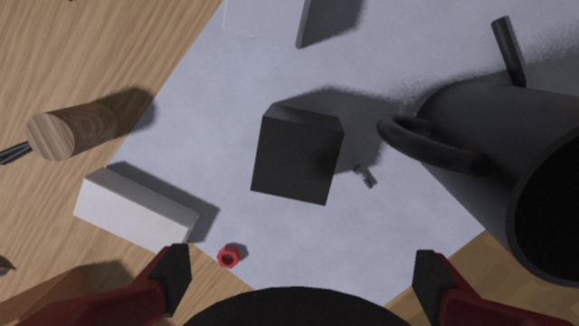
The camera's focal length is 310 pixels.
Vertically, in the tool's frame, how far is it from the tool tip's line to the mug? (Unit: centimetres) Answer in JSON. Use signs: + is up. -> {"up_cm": 3.8}
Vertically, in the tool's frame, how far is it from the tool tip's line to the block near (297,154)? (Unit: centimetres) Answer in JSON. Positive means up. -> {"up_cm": 2.6}
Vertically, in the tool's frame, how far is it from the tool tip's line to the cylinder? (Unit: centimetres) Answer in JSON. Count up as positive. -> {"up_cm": 3.7}
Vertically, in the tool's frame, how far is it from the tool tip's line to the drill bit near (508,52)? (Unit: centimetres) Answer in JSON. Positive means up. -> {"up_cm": 8.1}
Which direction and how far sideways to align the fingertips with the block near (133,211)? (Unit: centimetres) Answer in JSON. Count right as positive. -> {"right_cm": -12.0}
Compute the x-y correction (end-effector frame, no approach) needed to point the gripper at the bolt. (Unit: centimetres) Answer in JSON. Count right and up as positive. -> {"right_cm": 4.3, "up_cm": 0.1}
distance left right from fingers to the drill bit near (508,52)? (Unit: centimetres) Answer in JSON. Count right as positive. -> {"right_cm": 12.3}
